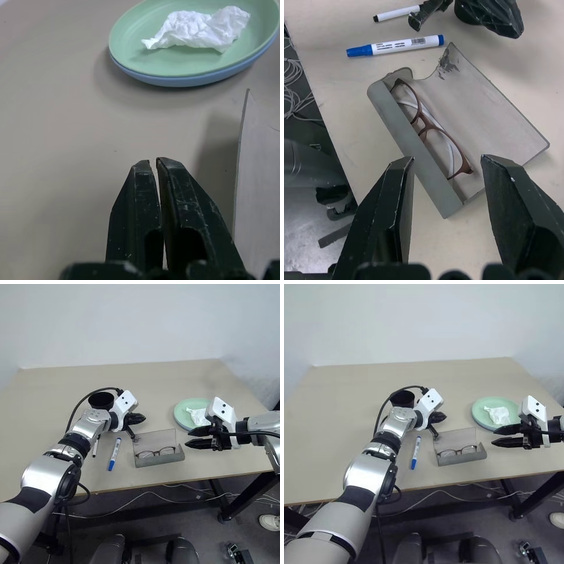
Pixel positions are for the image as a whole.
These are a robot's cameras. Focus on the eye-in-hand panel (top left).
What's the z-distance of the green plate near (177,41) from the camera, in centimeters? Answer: 26.3
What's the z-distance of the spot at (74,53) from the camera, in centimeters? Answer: 32.0
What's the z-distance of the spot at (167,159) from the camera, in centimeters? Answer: 9.2
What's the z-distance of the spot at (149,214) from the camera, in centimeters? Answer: 6.4
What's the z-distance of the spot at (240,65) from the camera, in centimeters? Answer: 21.0
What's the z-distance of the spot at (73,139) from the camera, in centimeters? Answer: 22.4
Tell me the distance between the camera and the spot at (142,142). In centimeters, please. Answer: 20.2
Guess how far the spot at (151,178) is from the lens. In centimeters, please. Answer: 7.7
